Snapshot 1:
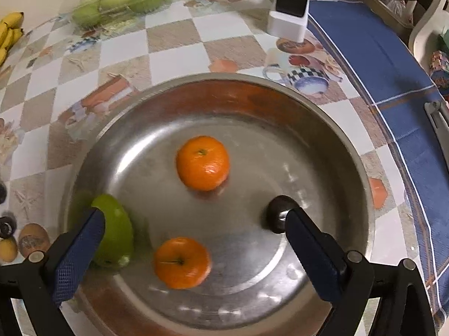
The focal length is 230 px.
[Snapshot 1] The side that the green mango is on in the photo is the left.
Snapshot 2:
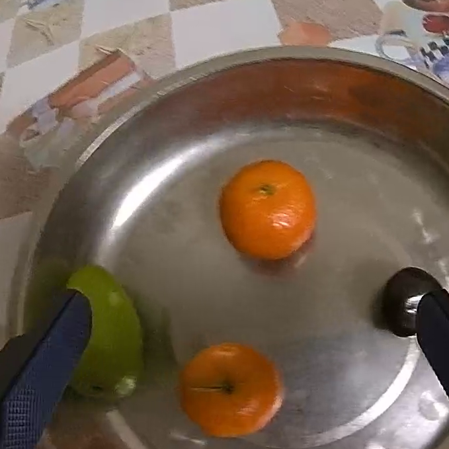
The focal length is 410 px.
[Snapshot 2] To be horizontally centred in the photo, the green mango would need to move right.
